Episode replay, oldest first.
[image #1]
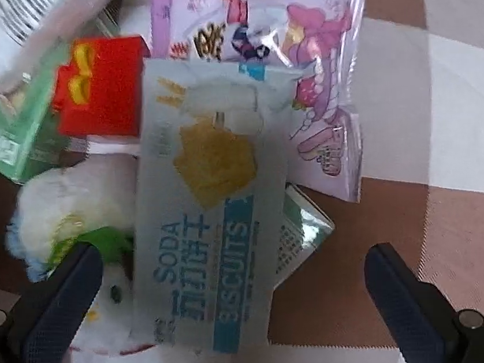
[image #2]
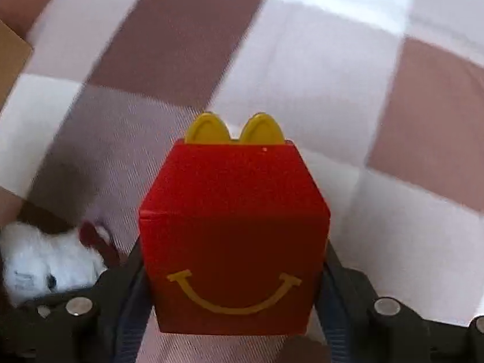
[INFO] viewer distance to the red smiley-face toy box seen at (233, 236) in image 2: 8.9 centimeters
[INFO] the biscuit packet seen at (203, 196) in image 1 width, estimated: 5.6 centimeters
